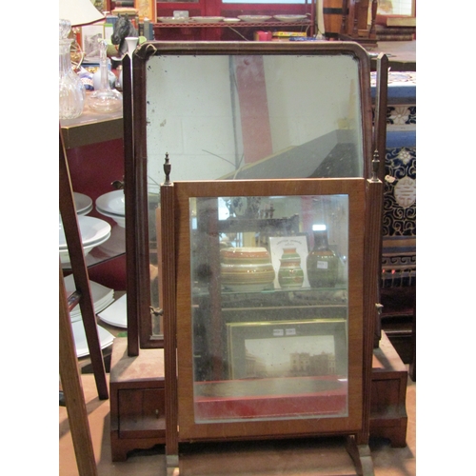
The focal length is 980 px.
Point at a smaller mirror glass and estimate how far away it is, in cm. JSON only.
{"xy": [269, 307], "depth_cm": 187.4}
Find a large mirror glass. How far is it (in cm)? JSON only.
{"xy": [252, 118], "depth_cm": 199.8}
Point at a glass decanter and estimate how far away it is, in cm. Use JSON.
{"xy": [69, 78], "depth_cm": 234.5}
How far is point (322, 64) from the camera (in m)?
2.009
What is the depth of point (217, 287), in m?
1.853
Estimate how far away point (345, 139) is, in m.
2.023
